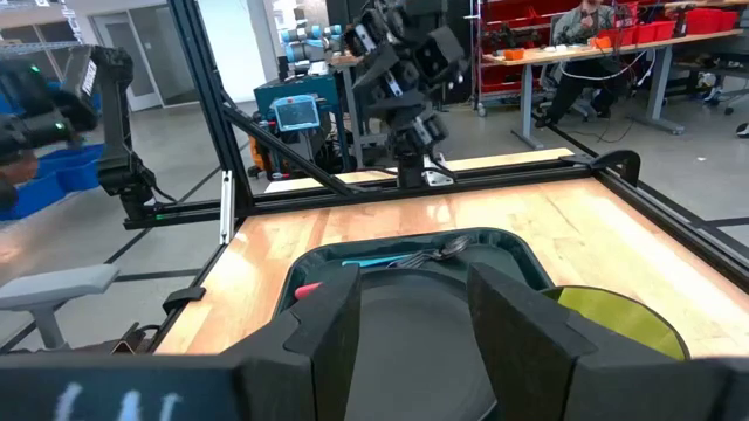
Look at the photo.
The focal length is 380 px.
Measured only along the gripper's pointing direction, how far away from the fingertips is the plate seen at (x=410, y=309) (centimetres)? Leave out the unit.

28.0

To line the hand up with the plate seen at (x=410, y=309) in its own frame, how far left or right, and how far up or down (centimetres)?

3.0 to the right, then 21.0 down

